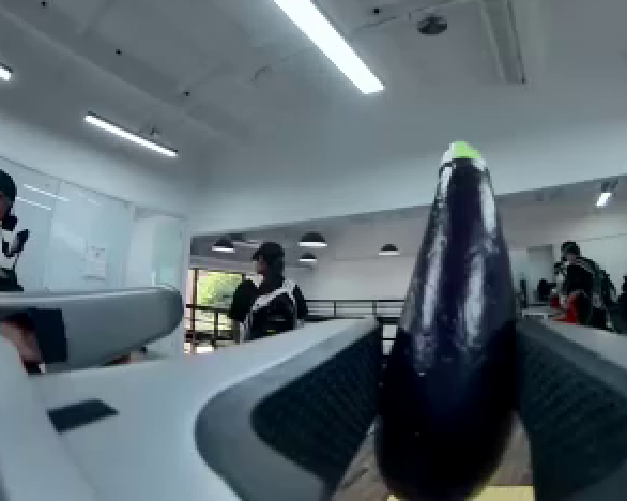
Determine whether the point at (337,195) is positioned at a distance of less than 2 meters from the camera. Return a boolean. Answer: false
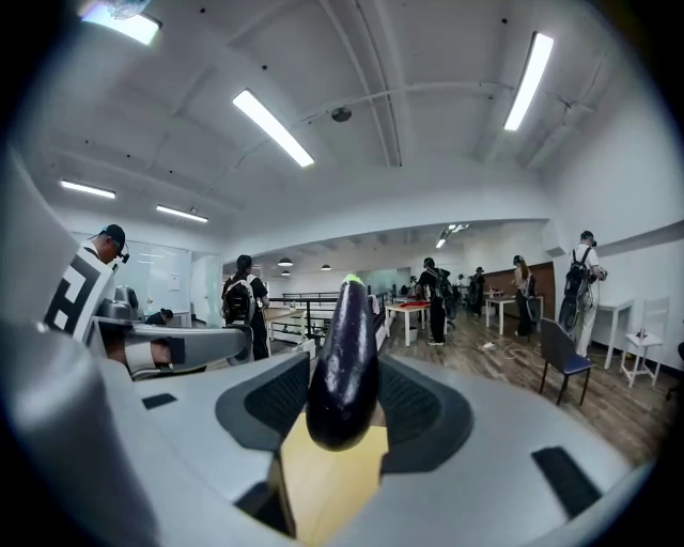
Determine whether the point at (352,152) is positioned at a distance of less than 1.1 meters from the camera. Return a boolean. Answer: false
